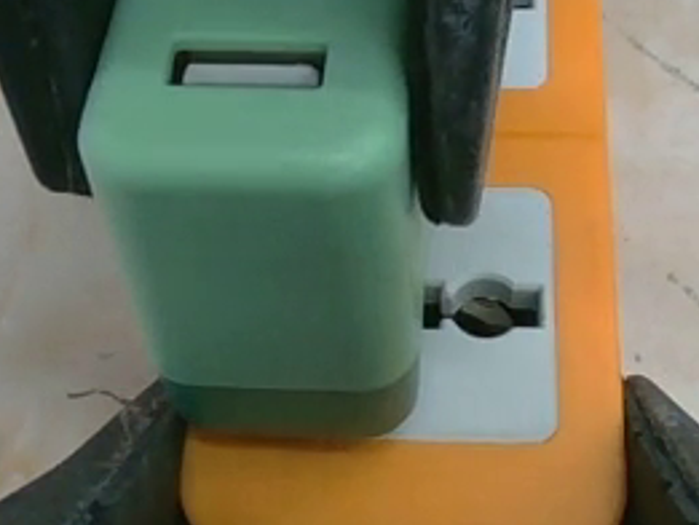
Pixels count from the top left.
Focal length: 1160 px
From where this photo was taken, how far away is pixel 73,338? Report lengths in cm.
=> 19.3 cm
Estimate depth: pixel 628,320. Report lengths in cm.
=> 18.1 cm
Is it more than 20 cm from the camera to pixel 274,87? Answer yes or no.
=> no
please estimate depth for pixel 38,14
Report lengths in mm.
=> 89 mm
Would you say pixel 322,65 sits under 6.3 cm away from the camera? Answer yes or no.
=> no
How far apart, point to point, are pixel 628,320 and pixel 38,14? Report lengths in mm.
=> 118 mm
